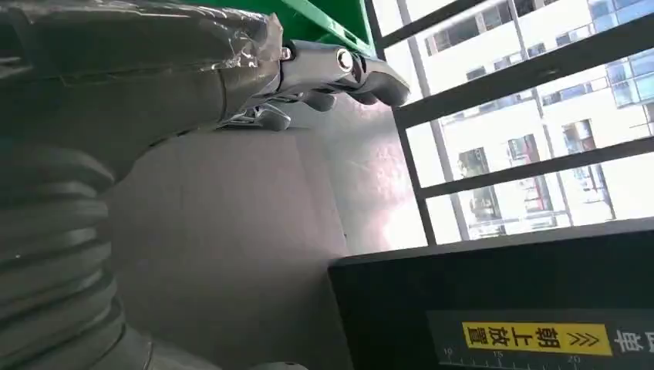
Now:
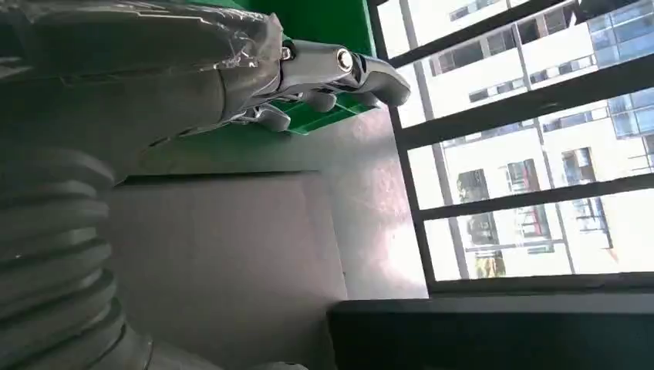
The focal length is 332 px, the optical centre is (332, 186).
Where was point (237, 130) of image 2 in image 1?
hidden
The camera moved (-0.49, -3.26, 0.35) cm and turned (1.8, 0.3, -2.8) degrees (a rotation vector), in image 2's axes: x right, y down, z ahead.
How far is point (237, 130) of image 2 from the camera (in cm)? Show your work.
Match in image 1: hidden, so can't triangulate
Depth by eye ≈ 28.7 cm
